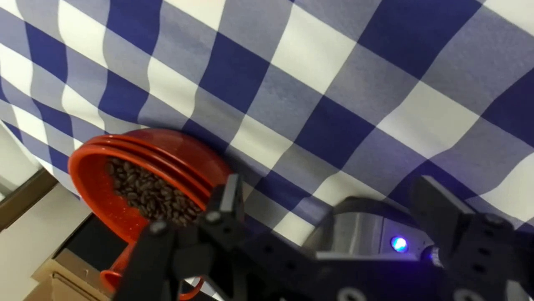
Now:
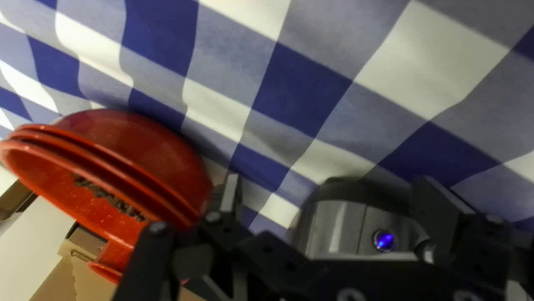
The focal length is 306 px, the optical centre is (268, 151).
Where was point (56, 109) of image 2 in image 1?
[106, 130]
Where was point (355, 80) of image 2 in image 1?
[377, 126]
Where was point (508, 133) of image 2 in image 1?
[482, 173]
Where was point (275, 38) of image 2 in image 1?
[322, 92]
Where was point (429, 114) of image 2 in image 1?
[428, 155]
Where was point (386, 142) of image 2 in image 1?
[394, 174]
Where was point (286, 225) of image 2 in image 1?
[296, 246]
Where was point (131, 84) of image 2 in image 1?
[189, 115]
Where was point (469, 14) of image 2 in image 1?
[458, 92]
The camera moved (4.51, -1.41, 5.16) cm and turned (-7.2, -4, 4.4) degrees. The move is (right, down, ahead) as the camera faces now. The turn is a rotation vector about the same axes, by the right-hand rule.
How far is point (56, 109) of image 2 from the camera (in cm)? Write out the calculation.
In image 1: (106, 130)
Lens distortion: small
With the camera's turn undone = (106, 130) rotated by (7.2, 4, -4.4) degrees = (128, 104)
Shift in x = 128 - 56 = 72 px
Pixels from centre = 128 - 268 = -140 px
Depth = (focal length · move right - pixels from centre · move ahead) / shift = (306 · 4.51 - (-140) · 5.16) / 72 = (1380.06 - (-722.4)) / 72 = 2102.46 / 72 = 29.2 cm
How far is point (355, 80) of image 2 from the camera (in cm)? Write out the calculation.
In image 1: (377, 126)
Lens distortion: small
With the camera's turn undone = (377, 126) rotated by (7.2, 4, -4.4) degrees = (400, 76)
Shift in x = 400 - 355 = 45 px
Pixels from centre = 400 - 268 = 132 px
Depth = (focal length · move right - pixels from centre · move ahead) / shift = (306 · 4.51 - 132 · 5.16) / 45 = (1380.06 - 681.12) / 45 = 698.94 / 45 = 15.5 cm
